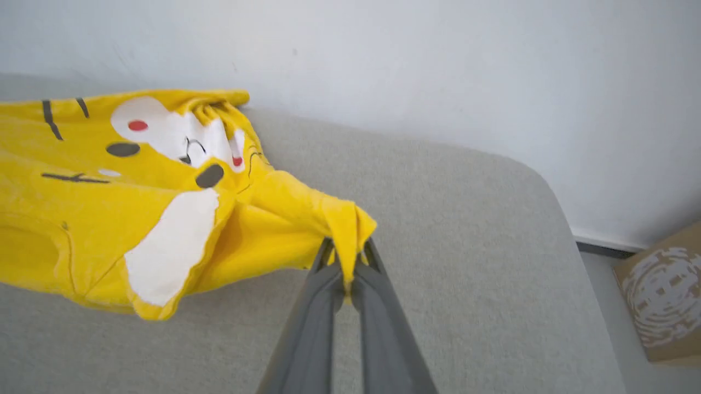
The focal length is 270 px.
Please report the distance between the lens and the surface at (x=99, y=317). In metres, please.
0.215 metres.
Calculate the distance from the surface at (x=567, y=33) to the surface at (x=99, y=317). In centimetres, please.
63.6 centimetres.
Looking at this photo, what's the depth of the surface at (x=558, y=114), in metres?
0.453 metres.
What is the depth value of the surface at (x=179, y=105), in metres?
0.373 metres.
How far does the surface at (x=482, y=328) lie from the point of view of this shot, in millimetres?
244 millimetres.
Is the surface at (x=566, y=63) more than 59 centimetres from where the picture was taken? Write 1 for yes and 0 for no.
0
